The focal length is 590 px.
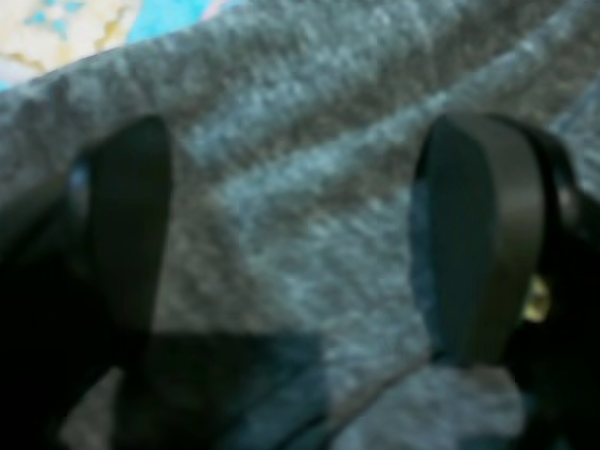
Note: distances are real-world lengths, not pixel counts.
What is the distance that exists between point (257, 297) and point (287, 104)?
0.128ft

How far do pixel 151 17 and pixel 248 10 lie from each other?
2.7cm

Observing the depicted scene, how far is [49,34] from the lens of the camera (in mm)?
128

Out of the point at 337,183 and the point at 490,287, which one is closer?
the point at 490,287

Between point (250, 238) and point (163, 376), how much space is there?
0.099ft

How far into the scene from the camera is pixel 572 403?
0.271 ft

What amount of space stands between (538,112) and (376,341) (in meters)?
0.06

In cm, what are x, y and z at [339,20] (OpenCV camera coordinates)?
(0.8, -4.2, 11.9)

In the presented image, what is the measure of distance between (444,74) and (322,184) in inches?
1.40

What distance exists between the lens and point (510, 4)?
0.12 meters

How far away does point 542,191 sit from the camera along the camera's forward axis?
79mm

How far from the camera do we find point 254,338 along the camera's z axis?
110 millimetres

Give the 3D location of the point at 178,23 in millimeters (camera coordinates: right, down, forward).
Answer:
(-28, -46, 132)

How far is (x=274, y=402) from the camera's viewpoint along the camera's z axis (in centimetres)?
10.7

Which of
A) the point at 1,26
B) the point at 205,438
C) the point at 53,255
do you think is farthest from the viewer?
the point at 1,26

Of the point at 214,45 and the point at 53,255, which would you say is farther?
the point at 214,45

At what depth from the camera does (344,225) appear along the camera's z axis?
119mm

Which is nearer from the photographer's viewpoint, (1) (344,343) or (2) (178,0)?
(1) (344,343)

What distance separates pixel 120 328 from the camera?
91mm

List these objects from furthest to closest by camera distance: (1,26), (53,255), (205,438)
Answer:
1. (1,26)
2. (205,438)
3. (53,255)

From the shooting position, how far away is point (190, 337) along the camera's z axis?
0.11 m

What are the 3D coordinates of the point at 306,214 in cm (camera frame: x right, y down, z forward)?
(0.1, -0.2, 11.8)

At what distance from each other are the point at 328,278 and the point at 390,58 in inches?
1.84
